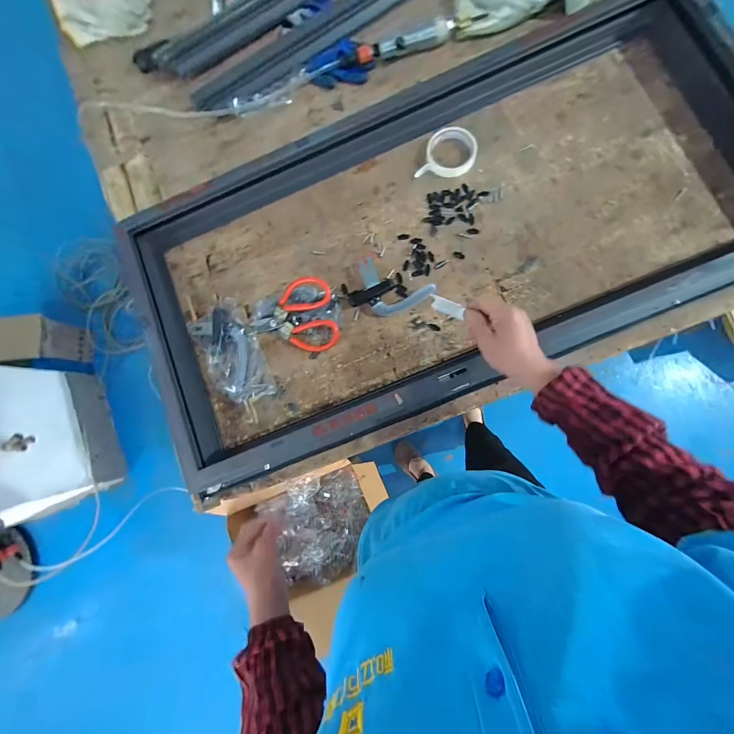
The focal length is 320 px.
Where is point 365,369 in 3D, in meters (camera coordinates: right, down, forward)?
(-0.002, 0.004, 0.592)

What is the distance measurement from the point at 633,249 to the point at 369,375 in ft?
1.704

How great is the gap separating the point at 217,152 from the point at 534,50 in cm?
63.9

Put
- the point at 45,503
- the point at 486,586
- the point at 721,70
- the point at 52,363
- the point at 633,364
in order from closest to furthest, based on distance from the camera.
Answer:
1. the point at 486,586
2. the point at 721,70
3. the point at 45,503
4. the point at 633,364
5. the point at 52,363

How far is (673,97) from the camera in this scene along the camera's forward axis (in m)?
0.577

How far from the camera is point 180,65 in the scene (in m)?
0.665

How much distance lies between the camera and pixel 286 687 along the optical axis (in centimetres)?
35.2

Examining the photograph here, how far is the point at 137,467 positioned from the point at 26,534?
48.5 centimetres

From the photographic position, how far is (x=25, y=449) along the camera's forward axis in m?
1.041

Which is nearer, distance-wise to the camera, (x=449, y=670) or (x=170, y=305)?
(x=449, y=670)

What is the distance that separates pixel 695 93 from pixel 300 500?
1.449 meters

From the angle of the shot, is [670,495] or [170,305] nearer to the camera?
[670,495]

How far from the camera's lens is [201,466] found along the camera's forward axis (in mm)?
541

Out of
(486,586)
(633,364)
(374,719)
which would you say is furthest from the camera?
(633,364)

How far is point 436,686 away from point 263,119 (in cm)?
90.4

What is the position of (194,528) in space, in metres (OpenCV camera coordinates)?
(-0.950, 0.892, 1.751)

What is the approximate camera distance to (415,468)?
1.282 meters

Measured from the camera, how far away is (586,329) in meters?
0.509

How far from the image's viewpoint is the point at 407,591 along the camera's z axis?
250mm

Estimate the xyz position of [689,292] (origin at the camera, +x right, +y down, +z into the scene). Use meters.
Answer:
(0.516, -0.119, 0.508)

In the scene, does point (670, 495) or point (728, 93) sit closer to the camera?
point (670, 495)

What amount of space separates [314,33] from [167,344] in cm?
69.2

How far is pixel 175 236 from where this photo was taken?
0.648m
